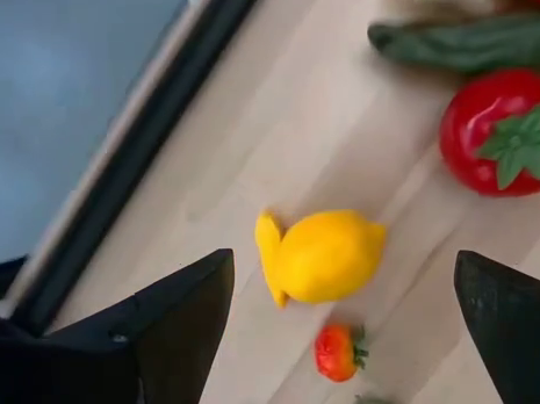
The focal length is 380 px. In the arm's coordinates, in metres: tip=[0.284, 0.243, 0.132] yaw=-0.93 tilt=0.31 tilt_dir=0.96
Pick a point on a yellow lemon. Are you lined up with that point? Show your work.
Yellow lemon: at (319, 259)
Where the gripper would land: (352, 221)
Error right in the picture ≈ -0.018 m
Error up in the picture ≈ -0.020 m
Picture right, in the arm's axes = (cos(yaw), sin(yaw)) = (cos(-0.93), sin(-0.93)) = (0.598, -0.802)
Picture up, in the arm's axes = (-sin(yaw), cos(yaw)) = (0.802, 0.598)
Move = error right × picture right + error up × picture up = -0.018 × (0.598, -0.802) + (-0.020) × (0.802, 0.598) = (-0.027, 0.002) m
New position = tip + move = (0.284, 0.243) + (-0.027, 0.002) = (0.257, 0.245) m
Length of the move = √((-0.027)² + 0.002²) = 0.027 m
Lined up (within 0.02 m)? 0.027 ≥ 0.02, so no
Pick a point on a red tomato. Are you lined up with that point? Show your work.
Red tomato: at (511, 109)
Where the gripper would land: (352, 221)
Error right in the picture ≈ 0.078 m
Error up in the picture ≈ 0.058 m
Picture right, in the arm's axes = (cos(yaw), sin(yaw)) = (cos(-0.93), sin(-0.93)) = (0.598, -0.802)
Picture up, in the arm's axes = (-sin(yaw), cos(yaw)) = (0.802, 0.598)
Move = error right × picture right + error up × picture up = 0.078 × (0.598, -0.802) + 0.058 × (0.802, 0.598) = (0.093, -0.028) m
New position = tip + move = (0.284, 0.243) + (0.093, -0.028) = (0.377, 0.215) m
Length of the move = √(0.093² + (-0.028)²) = 0.097 m
Lined up (within 0.02 m)? 0.097 ≥ 0.02, so no
